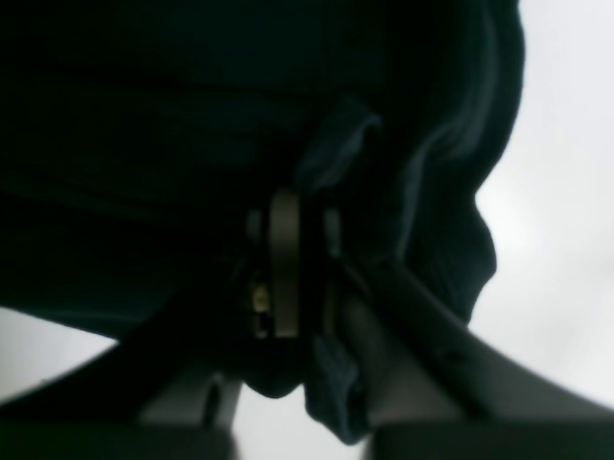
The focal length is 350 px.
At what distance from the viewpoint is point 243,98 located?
0.129m

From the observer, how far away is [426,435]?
40 millimetres

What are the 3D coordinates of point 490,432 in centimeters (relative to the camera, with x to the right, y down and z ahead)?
(2.1, 2.3, 4.0)

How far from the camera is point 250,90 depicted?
129 mm

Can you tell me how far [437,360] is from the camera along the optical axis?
0.184 feet

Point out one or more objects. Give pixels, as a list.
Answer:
- shirt (87,128)

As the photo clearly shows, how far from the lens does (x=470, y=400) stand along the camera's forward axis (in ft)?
0.160

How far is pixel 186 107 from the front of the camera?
5.10 inches

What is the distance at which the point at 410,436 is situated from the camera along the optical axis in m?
0.039

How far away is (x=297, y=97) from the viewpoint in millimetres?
130
